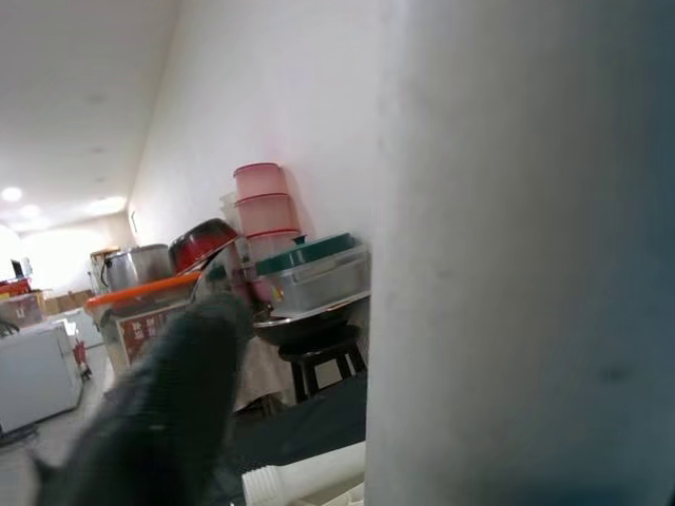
Please tell me the depth of the spot at pixel column 173, row 329 as seen from the camera. about 0.076 m
The spot at pixel column 266, row 471 — depth? about 0.467 m
In this picture, how far from the camera is the spot at pixel column 190, row 344? about 0.074 m
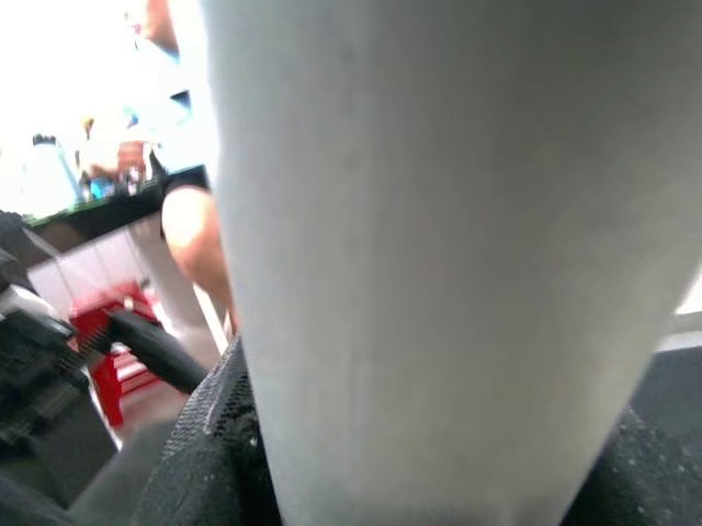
Please tell me the depth of the spot at pixel column 182, row 458 as seen from the camera. about 0.060 m
The spot at pixel column 678, row 261 — depth? about 0.045 m
In this picture, how far from the camera is the spot at pixel column 487, row 162? about 0.039 m
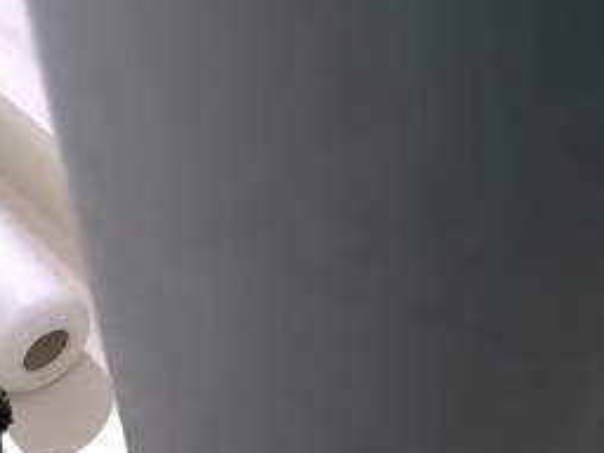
Please tell me the depth of the leg @ column 416, row 291 as seen from the camera. about 0.047 m
The spot at pixel column 470, row 79 — depth? about 0.042 m
In this picture, how far from the camera is the spot at pixel column 395, row 421? about 0.051 m
